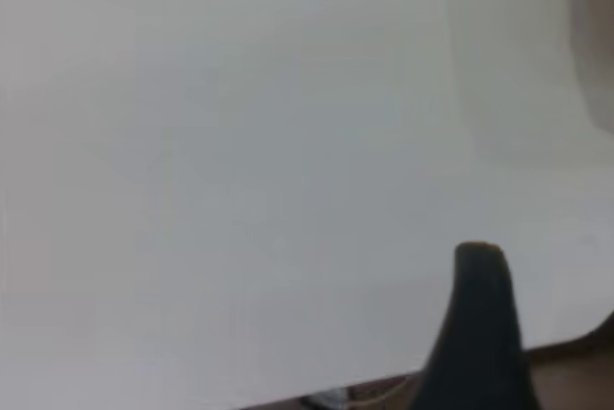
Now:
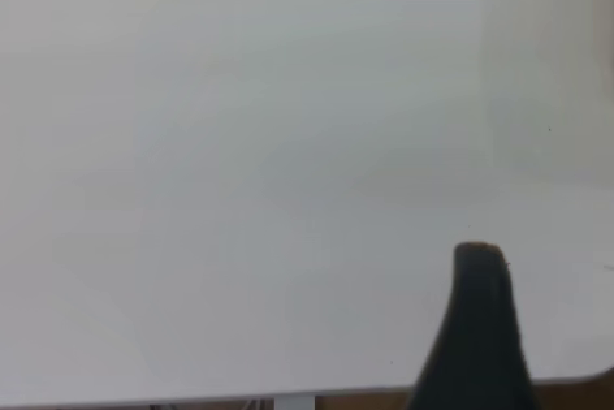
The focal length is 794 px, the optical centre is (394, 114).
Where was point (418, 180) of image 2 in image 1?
[405, 182]
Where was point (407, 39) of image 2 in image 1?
[377, 45]
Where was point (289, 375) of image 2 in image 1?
[318, 376]
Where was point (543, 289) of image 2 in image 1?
[527, 268]
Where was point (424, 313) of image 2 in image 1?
[427, 304]
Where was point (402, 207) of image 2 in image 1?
[395, 210]
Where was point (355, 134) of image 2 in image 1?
[343, 145]
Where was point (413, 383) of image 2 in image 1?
[425, 368]
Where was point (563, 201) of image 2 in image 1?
[537, 184]
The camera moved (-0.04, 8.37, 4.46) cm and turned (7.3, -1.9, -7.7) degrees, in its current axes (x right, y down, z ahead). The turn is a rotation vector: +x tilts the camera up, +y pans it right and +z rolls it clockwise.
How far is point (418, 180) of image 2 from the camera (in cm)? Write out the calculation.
Match in image 1: (405, 182)
Lens distortion: small
Corrected for the turn = (405, 182) rotated by (-7.3, 1.9, 7.7) degrees = (415, 288)
Disparity in y = 288 - 180 = 108 px
Pixels from centre = 288 - 114 = 174 px
Depth = (focal length × move down - pixels from centre × move ahead) / disparity = (794 × 8.37 - 174 × 4.46) / 108 = (6645.78 - 776.04) / 108 = 5869.74 / 108 = 54.3 cm
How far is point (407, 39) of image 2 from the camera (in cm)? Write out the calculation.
Match in image 1: (377, 45)
Lens distortion: small
Corrected for the turn = (377, 45) rotated by (-7.3, 1.9, 7.7) degrees = (406, 146)
Disparity in y = 146 - 39 = 107 px
Pixels from centre = 146 - 114 = 32 px
Depth = (focal length × move down - pixels from centre × move ahead) / disparity = (794 × 8.37 - 32 × 4.46) / 107 = (6645.78 - 142.72) / 107 = 6503.06 / 107 = 60.8 cm
